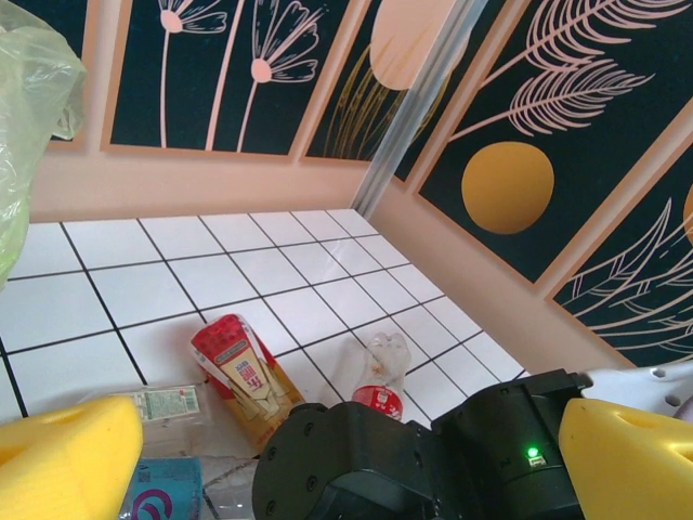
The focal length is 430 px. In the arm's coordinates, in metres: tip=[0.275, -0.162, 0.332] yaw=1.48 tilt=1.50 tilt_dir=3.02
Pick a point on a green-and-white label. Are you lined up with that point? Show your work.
Green-and-white label: pixel (162, 403)
Spot straight below the gripper: below the image
Offset right in the image ~ -0.057 m
Offset up in the image ~ 0.186 m
Image right, in the arm's axes = (cos(yaw), sin(yaw)) = (cos(1.48), sin(1.48)) = (0.091, 0.996)
Image up, in the arm's axes = (-sin(yaw), cos(yaw)) = (-0.996, 0.091)
Move = offset right * image right + offset up * image up = -0.057 * (0.091, 0.996) + 0.186 * (-0.996, 0.091) = (-0.190, -0.040) m
Goal = tip + move = (0.275, -0.162) + (-0.190, -0.040) = (0.085, -0.202) m
Length of the move = sqrt((-0.190)**2 + (-0.040)**2) = 0.194 m
Lined up (within 0.02 m)? 0.194 >= 0.02, so no
